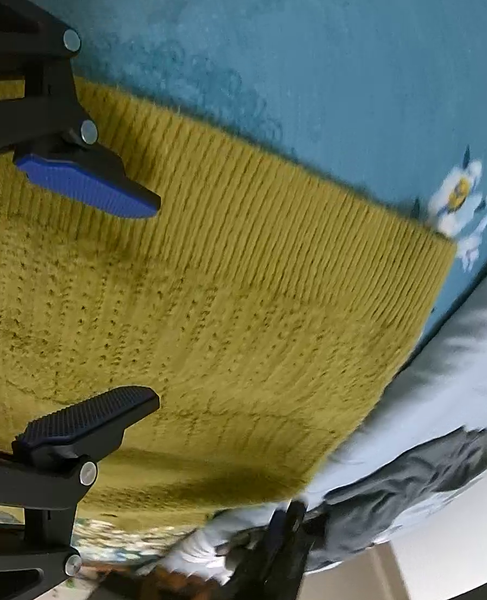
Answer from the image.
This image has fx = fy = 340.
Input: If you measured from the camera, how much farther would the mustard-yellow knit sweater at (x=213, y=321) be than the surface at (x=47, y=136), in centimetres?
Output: 10.8 cm
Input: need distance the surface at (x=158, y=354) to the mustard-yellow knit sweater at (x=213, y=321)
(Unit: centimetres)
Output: 3.5 cm
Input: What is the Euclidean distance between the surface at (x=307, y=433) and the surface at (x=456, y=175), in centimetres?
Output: 20.3 cm
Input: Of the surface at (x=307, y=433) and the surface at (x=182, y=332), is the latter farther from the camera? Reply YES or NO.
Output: NO
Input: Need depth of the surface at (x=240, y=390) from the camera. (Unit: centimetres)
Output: 19.7 cm
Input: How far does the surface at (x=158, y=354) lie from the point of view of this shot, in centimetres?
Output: 17.2 cm
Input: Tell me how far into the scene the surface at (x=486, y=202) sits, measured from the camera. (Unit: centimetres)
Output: 18.2 cm
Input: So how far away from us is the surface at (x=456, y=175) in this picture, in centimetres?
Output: 16.5 cm
